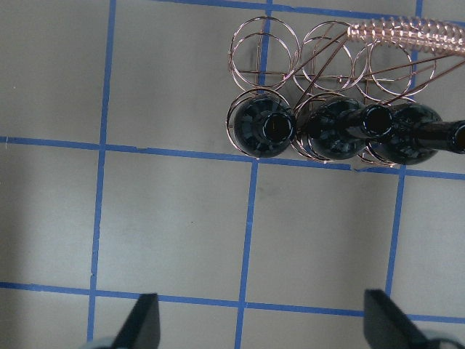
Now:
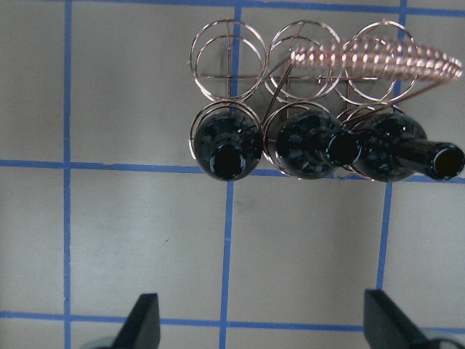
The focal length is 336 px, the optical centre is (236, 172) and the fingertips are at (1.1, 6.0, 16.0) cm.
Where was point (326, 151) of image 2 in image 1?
[363, 123]
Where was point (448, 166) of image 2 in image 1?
out of view
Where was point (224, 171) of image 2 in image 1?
[274, 137]
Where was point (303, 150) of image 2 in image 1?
[335, 130]
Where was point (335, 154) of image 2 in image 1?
[371, 125]
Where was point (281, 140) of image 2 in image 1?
[311, 125]
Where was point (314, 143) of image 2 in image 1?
[345, 122]
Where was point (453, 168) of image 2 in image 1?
out of view
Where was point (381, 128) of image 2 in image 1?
[402, 115]
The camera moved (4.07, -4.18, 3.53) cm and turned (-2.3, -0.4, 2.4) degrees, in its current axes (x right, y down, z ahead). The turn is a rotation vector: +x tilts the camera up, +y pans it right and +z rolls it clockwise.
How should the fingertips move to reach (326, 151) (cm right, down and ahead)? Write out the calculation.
Same point in image 1: (363, 123)
Lens distortion: small
Without the rotation = (363, 123) rotated by (2.3, 0.4, -2.4) degrees = (364, 104)
Parallax in y = 104 - 151 = -47 px
Pixels from centre = 104 - 172 = -68 px
Depth = (focal length × move down - pixels from centre × move ahead) / parallax = (336 × (-4.18) - (-68) × 3.53) / (-47) = (-1404.48 - (-240.04)) / (-47) = -1164.44 / (-47) = 24.8 cm
Right of the camera = (x - centre x) × depth / focal length = (326 - 236) × 24.8 / 336 = 6.6 cm
Down from the camera = (y - centre y) × depth / focal length = (151 - 172) × 24.8 / 336 = -1.6 cm
From the fingertips = (right, down, depth) - fingertips = (6.6, -1.6, 24.8) - (1.1, 6.0, 16.0) = (5.5, -7.6, 8.8) cm
Between the fingers? no
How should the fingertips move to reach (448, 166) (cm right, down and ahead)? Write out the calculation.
Same point in image 1: out of view, so can't triangulate
Estimated depth ≈ 24.7 cm
Right of the camera = (x - centre x) × depth / focal length = (448 - 236) × 24.7 / 336 = 15.6 cm
Down from the camera = (y - centre y) × depth / focal length = (166 - 172) × 24.7 / 336 = -0.4 cm
From the fingertips = (right, down, depth) - fingertips = (15.6, -0.4, 24.7) - (1.1, 6.0, 16.0) = (14.5, -6.4, 8.7) cm
Between the fingers? no
